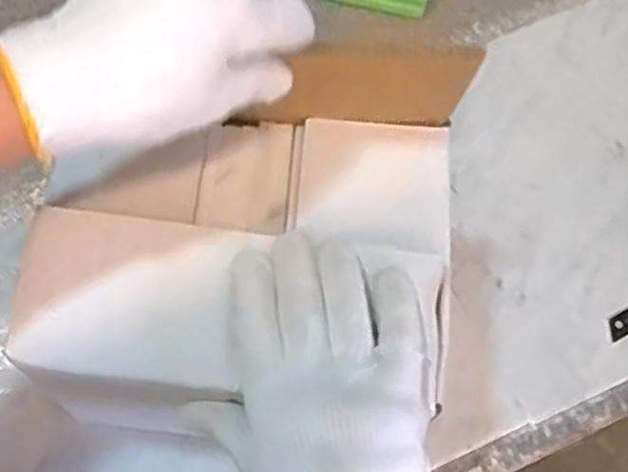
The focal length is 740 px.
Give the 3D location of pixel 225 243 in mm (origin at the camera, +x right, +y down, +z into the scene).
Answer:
(-46, 4, 382)

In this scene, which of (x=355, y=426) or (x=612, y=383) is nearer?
(x=355, y=426)

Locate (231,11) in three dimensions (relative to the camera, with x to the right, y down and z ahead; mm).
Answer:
(-34, -89, 302)

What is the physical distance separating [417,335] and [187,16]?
0.588 feet

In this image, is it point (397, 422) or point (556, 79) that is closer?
point (397, 422)

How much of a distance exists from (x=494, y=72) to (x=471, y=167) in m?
0.10

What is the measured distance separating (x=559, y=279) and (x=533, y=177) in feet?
0.29

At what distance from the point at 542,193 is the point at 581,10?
0.20 meters

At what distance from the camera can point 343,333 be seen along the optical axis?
1.144 feet

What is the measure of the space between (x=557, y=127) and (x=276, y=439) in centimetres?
42.9

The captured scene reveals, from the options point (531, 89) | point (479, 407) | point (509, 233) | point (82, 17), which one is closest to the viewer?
point (82, 17)

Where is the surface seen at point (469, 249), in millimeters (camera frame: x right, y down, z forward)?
(121, 12, 597)

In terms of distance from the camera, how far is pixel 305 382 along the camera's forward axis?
1.103 ft

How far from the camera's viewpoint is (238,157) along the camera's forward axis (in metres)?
0.43

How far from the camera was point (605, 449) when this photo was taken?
4.350 ft

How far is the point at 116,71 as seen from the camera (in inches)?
11.46

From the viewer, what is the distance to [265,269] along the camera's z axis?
37.3cm

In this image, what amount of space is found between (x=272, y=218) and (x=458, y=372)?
0.22 meters

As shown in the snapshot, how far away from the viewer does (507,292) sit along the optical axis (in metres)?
0.58

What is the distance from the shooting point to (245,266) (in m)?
0.37

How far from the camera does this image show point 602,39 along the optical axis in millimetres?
706

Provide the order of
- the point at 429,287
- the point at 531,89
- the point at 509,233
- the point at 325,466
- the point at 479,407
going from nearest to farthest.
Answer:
the point at 325,466 → the point at 429,287 → the point at 479,407 → the point at 509,233 → the point at 531,89
